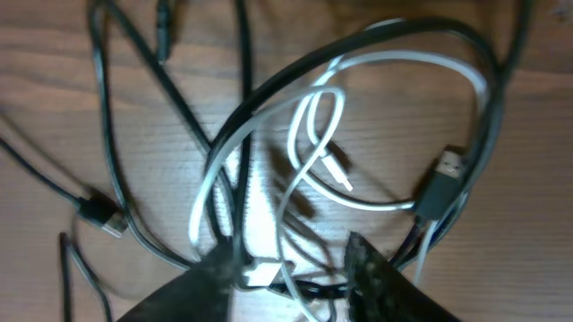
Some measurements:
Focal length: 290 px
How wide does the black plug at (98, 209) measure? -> I'd put it at 2 centimetres.
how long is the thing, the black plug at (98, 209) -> Approximately 4 centimetres.
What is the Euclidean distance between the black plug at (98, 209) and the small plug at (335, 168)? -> I'd say 15 centimetres.
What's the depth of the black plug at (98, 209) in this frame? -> The camera is 19 centimetres from the black plug at (98, 209).
